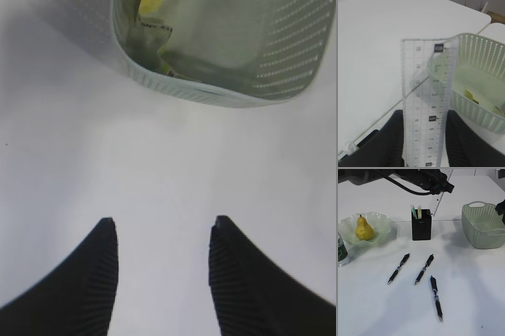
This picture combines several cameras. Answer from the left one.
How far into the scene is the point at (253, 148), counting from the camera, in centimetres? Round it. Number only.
33
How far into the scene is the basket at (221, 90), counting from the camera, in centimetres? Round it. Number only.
22
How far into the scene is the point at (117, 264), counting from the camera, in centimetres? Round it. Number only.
12
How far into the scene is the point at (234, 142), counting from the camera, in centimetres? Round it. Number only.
32
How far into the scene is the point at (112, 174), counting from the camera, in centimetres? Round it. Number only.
30
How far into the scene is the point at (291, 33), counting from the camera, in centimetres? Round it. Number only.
31
